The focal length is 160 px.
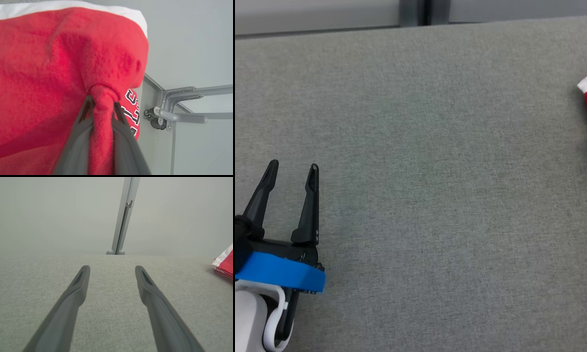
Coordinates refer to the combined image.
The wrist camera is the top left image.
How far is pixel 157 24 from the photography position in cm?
60.1

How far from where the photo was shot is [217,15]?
517 millimetres

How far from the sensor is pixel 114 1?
0.541 m

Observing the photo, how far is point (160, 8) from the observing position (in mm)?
541

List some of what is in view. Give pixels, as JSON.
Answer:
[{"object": "red garment", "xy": [24, 82]}]

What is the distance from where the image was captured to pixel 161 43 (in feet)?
2.177

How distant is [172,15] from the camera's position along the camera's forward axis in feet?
1.821

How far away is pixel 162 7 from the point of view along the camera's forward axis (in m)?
0.537

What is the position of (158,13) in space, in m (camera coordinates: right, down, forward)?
(0.138, -0.249, 0.560)

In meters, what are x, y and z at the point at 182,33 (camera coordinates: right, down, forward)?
(0.232, -0.194, 0.598)

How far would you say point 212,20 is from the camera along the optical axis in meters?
0.531
